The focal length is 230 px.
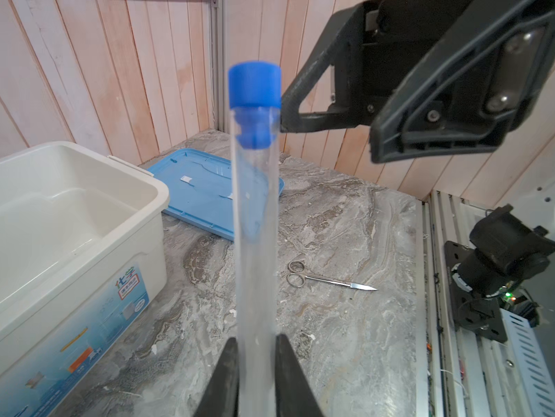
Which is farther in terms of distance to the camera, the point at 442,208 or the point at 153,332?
the point at 442,208

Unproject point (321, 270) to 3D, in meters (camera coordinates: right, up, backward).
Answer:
(0.080, -0.109, -0.444)

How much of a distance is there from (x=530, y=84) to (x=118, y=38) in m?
0.651

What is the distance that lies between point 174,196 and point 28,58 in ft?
1.052

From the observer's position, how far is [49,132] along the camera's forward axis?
0.410 m

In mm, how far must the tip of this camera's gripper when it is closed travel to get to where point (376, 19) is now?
175

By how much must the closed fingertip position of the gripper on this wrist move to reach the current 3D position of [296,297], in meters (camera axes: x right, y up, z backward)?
(0.040, -0.088, -0.302)

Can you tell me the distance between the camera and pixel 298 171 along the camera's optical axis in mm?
697

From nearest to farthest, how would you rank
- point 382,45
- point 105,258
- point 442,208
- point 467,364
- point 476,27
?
1. point 476,27
2. point 382,45
3. point 105,258
4. point 467,364
5. point 442,208

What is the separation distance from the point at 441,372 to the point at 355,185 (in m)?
0.438

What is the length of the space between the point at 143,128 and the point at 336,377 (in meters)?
0.663

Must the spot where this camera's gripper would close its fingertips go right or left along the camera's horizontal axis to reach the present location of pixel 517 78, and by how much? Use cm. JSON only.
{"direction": "right", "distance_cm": 10.8}

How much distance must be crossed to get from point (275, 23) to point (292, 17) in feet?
0.166

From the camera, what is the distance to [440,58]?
0.095 m

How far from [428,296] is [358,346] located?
179 millimetres

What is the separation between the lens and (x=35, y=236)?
32.3cm

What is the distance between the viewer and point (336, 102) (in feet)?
0.552

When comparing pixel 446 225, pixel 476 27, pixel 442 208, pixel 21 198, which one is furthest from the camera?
pixel 442 208

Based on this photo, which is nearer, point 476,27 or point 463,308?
point 476,27

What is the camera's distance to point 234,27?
2.315 ft

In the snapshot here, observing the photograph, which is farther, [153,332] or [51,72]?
[51,72]

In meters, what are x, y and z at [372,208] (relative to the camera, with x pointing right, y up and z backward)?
(0.234, -0.002, -0.611)

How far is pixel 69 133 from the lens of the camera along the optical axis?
1.449 ft

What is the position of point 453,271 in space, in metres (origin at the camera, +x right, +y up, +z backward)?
(0.323, -0.109, -0.461)

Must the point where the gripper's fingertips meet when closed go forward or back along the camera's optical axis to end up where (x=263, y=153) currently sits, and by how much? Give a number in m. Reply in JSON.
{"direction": "back", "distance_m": 0.022}

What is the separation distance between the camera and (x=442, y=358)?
1.194 feet

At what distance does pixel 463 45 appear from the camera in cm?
9.3
